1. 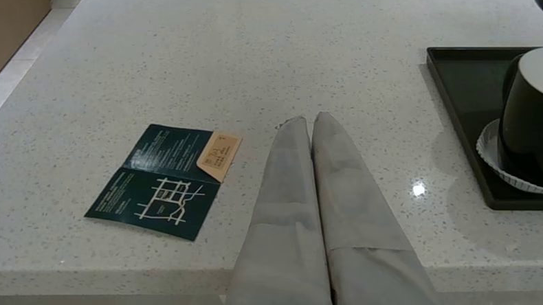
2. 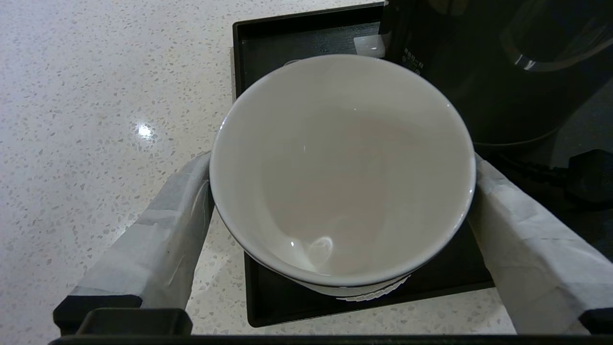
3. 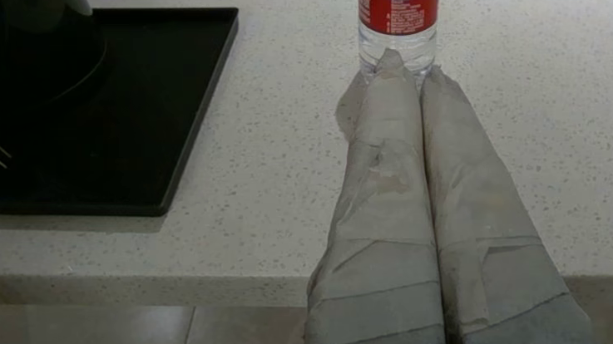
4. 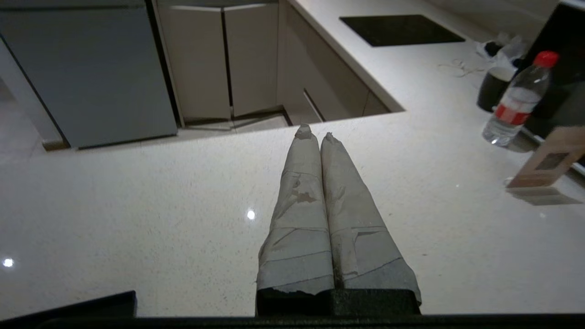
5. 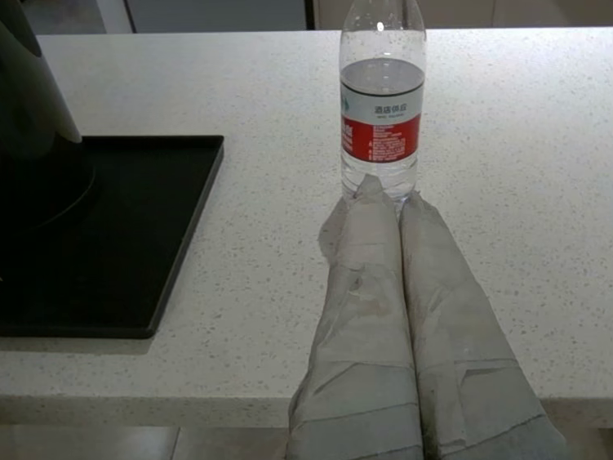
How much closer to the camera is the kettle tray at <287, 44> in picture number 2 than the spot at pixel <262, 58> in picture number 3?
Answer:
20.0 centimeters
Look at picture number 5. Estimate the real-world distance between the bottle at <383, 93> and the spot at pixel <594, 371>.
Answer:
~23.2 centimeters
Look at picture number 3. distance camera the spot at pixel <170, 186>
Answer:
~37.5 centimeters
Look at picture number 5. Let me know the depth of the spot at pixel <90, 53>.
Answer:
~74.7 centimeters
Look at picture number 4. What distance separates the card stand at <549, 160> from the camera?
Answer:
~53.3 centimeters
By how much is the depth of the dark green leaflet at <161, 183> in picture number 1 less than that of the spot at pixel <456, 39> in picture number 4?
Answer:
76.0 centimeters
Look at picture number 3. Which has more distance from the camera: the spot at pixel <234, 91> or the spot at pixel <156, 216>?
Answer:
the spot at pixel <234, 91>
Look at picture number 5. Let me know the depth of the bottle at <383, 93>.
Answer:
~36.9 centimeters
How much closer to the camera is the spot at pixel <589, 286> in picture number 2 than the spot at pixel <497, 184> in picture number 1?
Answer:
30.5 centimeters
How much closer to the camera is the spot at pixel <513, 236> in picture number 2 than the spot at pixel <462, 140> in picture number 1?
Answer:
33.1 centimeters
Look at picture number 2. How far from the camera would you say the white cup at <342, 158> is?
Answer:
~14.4 centimeters
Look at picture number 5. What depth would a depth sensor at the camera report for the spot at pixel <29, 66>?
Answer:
~40.5 centimeters
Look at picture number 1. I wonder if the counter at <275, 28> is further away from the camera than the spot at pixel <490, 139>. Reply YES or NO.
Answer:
YES
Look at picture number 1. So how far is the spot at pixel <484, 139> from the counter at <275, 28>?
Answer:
~31.7 centimeters
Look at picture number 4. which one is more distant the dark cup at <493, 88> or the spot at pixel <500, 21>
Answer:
the spot at pixel <500, 21>
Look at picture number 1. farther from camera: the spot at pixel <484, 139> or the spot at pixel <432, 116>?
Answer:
the spot at pixel <432, 116>
